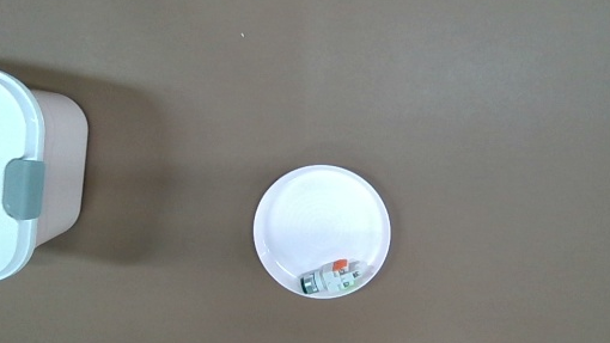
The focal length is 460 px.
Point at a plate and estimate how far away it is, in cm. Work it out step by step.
Position in the image: (321, 218)
Opposite edges: (254, 231), (390, 231)
Size in the image = 390 - 254 = 136 px
True size ≈ 18.4 cm
Distance = focal length * true size / size in the image = 460 * 18.4 / 136 = 62.2 cm
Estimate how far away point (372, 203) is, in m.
0.62
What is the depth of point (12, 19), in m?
0.62
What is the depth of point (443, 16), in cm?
58.8
